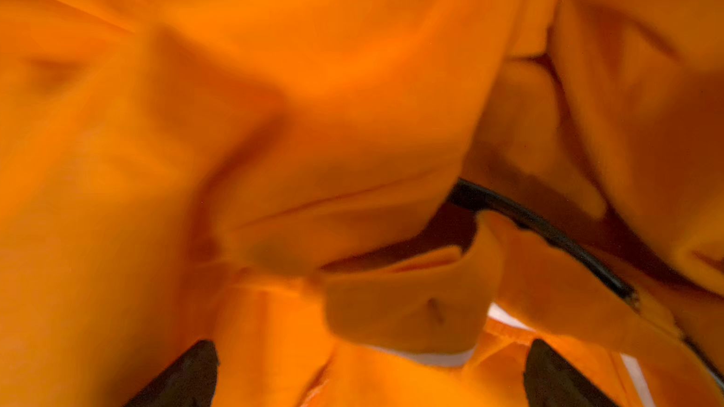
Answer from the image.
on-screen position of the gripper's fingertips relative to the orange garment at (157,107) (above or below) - Below.
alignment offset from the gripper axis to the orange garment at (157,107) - Left by 5.0 cm, up by 6.9 cm.
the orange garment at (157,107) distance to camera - 7.3 cm.
